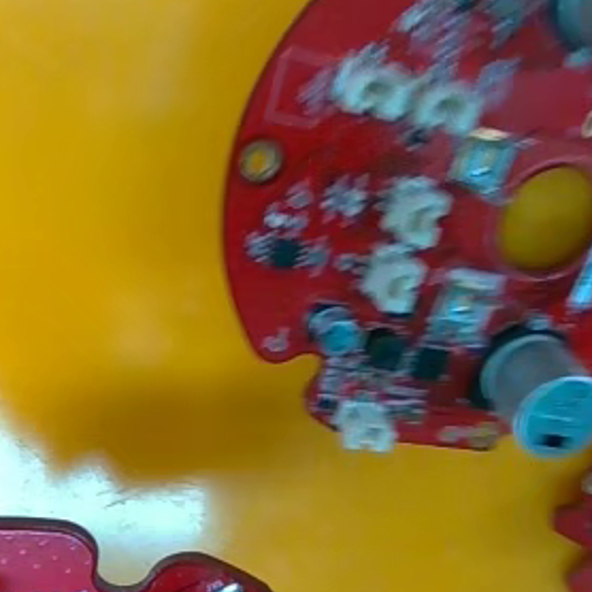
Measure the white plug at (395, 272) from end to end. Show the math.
Actual size ≈ 1.0 cm
Edges: (381, 310), (404, 248)
Size in pixels = sqrt((404 - 381)^2 + (310 - 248)^2) = 66 px
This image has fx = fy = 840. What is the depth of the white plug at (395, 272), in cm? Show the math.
Depth = focal length * actual size / size in pixels = 840 * 1.0 / 66 = 12.7 cm
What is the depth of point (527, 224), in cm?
13.9
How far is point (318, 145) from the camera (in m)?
0.12
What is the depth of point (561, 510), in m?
0.17
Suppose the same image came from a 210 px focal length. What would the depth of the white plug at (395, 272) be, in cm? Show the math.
Depth = focal length * actual size / size in pixels = 210 * 1.0 / 66 = 3.2 cm
